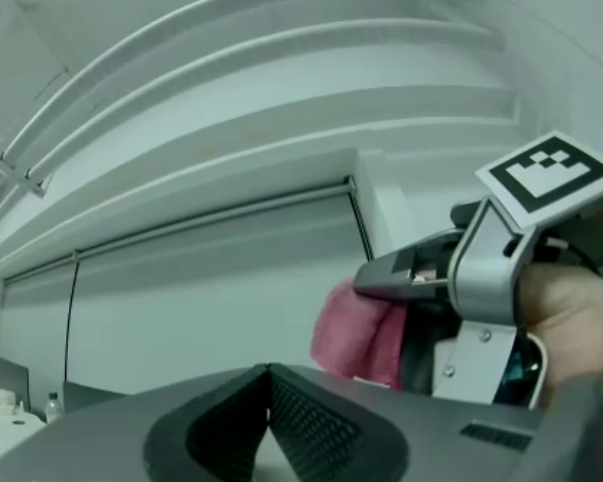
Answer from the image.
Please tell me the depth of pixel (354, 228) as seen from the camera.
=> 87.8 centimeters.
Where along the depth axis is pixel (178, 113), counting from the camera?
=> 88.8 centimeters.
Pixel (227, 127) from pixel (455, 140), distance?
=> 94.1 centimeters.
